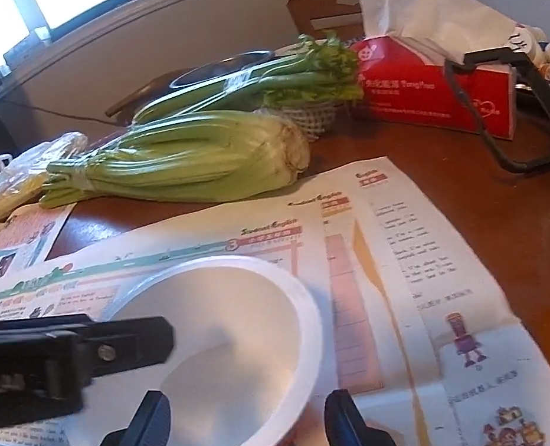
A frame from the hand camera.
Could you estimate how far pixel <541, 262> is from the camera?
approx. 17.7 cm

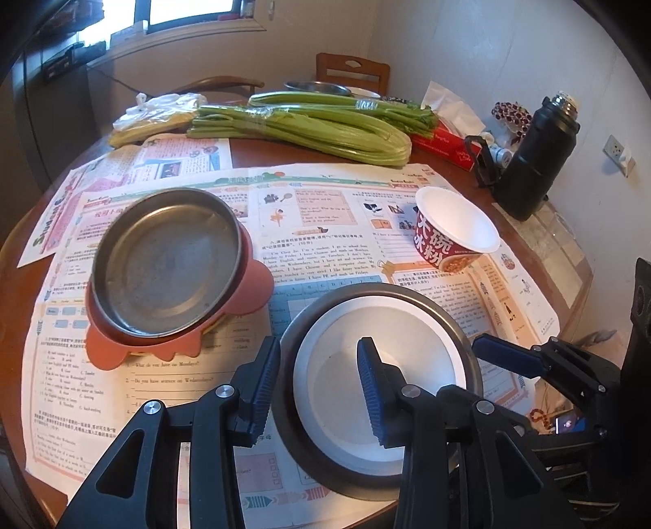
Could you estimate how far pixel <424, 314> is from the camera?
approx. 15.7 cm

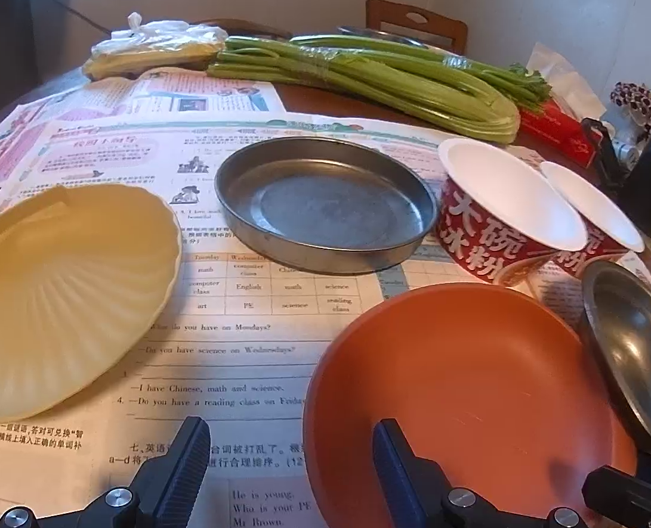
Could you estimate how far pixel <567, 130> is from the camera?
approx. 46.8 cm

